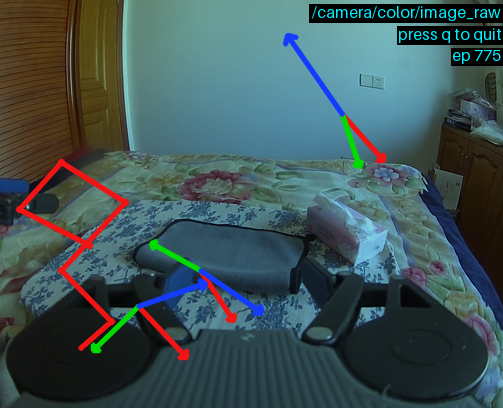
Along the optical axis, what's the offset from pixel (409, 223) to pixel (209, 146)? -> 1.27 metres.
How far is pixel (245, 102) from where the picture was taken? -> 1.63 metres.
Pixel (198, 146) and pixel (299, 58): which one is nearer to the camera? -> Pixel (299, 58).
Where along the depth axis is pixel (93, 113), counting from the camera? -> 1.48 metres.
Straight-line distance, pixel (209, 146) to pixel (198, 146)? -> 0.09 metres.
